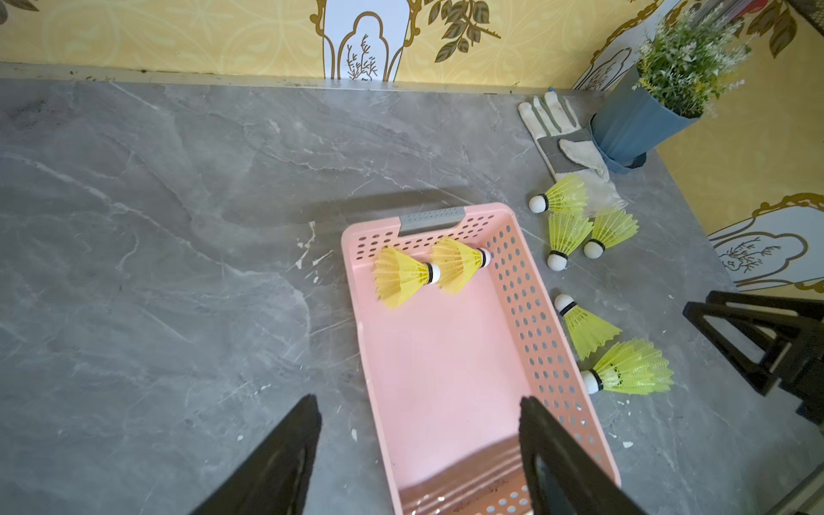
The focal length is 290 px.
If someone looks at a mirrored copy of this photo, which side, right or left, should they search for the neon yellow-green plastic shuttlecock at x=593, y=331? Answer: left
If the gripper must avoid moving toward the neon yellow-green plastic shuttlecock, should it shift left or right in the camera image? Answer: left
